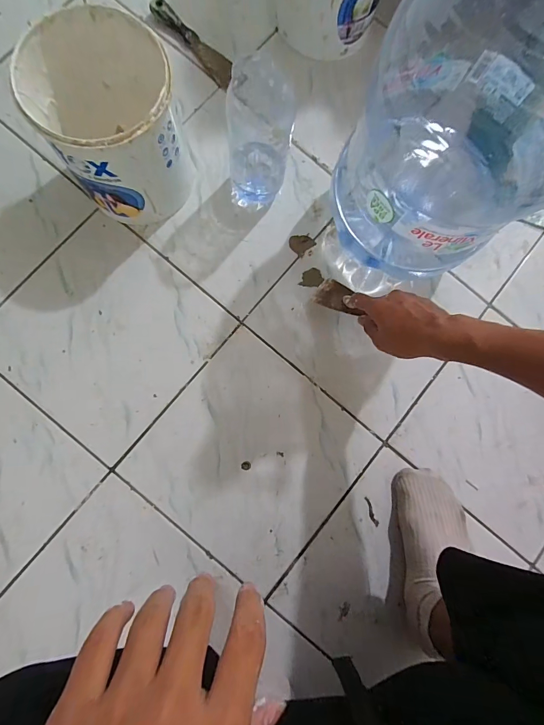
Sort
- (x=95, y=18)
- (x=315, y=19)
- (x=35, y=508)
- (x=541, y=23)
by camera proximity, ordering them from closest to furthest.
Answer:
1. (x=541, y=23)
2. (x=95, y=18)
3. (x=35, y=508)
4. (x=315, y=19)

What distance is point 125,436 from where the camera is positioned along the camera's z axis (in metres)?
0.54

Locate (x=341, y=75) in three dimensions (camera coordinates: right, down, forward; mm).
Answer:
(126, -518, 630)

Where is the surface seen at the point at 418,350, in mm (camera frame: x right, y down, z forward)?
(168, -14, 402)

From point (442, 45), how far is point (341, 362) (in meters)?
0.43

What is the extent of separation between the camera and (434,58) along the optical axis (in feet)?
1.49

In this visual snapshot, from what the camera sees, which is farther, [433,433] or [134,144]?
[433,433]

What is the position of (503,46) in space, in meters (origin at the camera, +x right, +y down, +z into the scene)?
(0.275, -0.376, 0.416)

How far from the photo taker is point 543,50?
39.4 centimetres

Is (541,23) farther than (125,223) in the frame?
No

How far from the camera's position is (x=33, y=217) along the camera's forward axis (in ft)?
1.86

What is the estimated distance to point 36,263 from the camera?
559 mm

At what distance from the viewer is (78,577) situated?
1.669 ft

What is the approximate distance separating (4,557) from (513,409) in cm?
82.2

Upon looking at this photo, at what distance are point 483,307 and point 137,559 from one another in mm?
685

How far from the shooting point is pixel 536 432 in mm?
579

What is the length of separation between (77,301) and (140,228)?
0.16 meters

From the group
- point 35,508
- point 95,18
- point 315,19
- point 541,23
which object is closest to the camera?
point 541,23

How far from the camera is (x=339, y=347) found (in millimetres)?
570

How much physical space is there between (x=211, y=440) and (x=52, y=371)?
270mm

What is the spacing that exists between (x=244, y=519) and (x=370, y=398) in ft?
0.90

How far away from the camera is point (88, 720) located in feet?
0.46

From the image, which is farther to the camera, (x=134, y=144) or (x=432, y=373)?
(x=432, y=373)
